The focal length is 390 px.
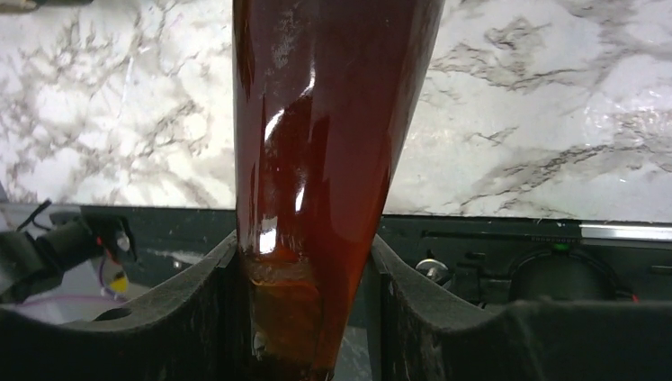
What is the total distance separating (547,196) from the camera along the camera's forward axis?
268 mm

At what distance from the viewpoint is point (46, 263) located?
483mm

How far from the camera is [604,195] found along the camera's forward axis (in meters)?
0.25

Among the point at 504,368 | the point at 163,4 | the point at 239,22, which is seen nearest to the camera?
the point at 504,368

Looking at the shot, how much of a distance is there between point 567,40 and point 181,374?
0.26 metres

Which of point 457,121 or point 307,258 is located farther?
point 457,121

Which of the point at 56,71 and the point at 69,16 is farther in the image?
the point at 56,71

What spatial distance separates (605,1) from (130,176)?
489mm

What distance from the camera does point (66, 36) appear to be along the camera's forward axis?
0.43 metres

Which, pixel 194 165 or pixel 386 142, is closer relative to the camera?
pixel 386 142

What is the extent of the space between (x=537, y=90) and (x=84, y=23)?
45.1cm

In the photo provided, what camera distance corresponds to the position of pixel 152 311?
0.07 m

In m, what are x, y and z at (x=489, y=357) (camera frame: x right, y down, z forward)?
(0.018, 0.019, 0.046)

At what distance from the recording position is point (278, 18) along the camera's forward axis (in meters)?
0.09

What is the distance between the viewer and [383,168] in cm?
10.8

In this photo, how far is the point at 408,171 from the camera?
0.31 m

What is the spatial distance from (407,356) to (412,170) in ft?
0.79

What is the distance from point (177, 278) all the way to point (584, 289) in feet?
0.77

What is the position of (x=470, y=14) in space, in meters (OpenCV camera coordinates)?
(0.085, -0.111, 0.247)

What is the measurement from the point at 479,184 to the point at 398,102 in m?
0.20

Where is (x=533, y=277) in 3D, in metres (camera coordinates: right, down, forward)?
(0.128, 0.057, 0.258)

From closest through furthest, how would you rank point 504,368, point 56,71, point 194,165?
point 504,368 → point 194,165 → point 56,71

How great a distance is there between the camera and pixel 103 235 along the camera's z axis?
0.55 m
